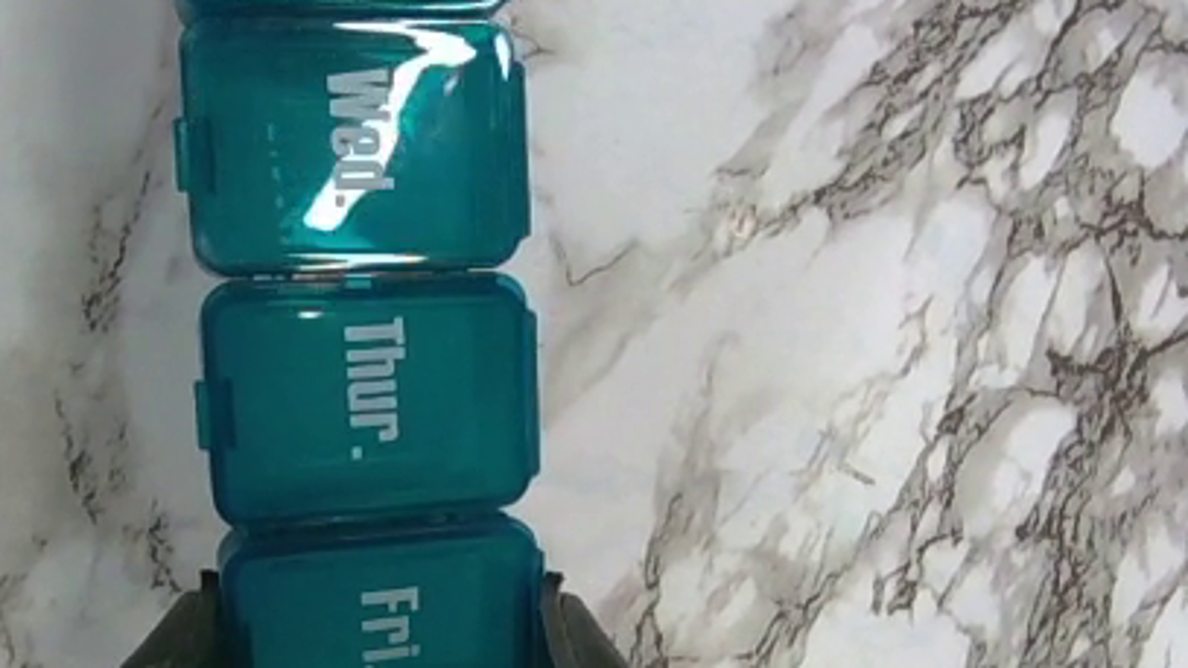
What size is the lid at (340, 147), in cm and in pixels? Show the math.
Real size ≈ 4.0 cm
Edge pixels: (179, 147), (526, 147)
Size in pixels = 526 - 179 = 347 px
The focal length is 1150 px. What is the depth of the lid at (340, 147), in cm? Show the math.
Depth = focal length · real size / size in pixels = 1150 · 4.0 / 347 = 13.3 cm
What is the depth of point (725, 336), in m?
0.25
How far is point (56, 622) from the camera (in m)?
0.21
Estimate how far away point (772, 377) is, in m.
0.25
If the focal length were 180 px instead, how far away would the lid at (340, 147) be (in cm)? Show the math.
Depth = focal length · real size / size in pixels = 180 · 4.0 / 347 = 2.1 cm
